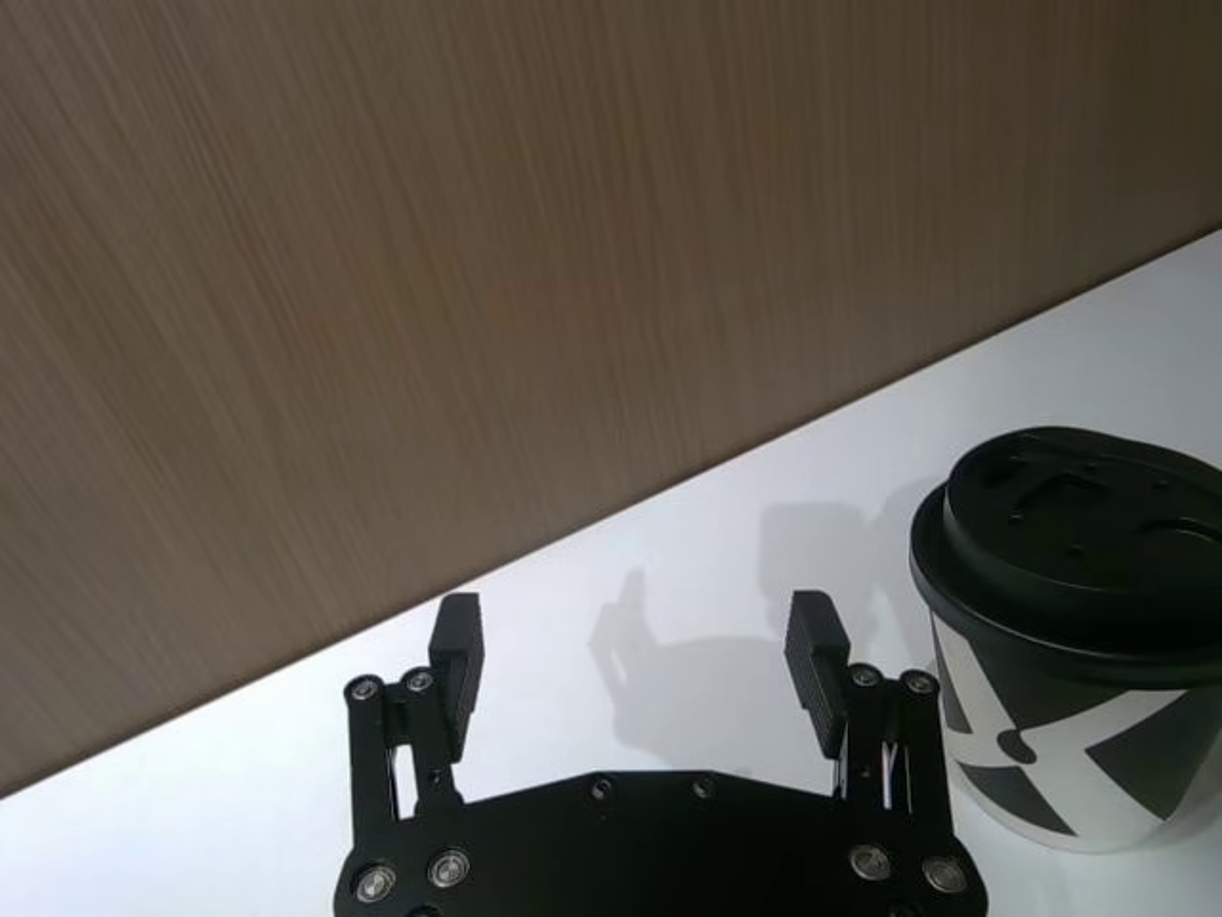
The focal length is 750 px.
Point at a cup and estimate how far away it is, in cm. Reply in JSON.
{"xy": [1070, 648], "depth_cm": 17.0}
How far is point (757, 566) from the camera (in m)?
0.366
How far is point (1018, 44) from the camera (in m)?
0.436
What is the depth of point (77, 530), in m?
0.314
